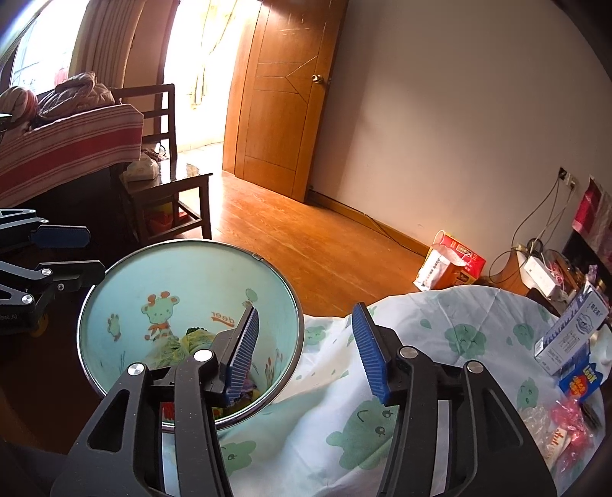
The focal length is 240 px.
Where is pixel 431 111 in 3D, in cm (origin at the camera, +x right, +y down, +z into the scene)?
(81.4, -88.6, 114.1)

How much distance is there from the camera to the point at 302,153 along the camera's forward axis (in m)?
1.666

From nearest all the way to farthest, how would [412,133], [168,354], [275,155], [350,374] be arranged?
[350,374] → [168,354] → [412,133] → [275,155]

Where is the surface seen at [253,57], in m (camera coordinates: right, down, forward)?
(-0.415, -1.639, 1.477)

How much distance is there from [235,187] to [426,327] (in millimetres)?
1970

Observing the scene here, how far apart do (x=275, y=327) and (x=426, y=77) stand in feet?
5.399

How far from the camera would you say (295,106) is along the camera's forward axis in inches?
59.39

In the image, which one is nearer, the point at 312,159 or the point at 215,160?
the point at 312,159

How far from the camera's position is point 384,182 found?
1542mm

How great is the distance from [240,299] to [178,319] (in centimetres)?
11.2

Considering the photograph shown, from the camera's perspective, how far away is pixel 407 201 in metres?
1.495

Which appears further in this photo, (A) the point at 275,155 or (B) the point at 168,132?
(A) the point at 275,155

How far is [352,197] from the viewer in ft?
5.656

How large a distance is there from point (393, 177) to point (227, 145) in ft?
5.157

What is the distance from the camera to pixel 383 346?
81mm

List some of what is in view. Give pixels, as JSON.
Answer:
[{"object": "milk carton", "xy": [574, 337]}, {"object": "blue box", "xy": [581, 382]}]

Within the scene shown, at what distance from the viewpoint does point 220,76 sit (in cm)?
259.3

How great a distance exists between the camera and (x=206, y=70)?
243.3cm
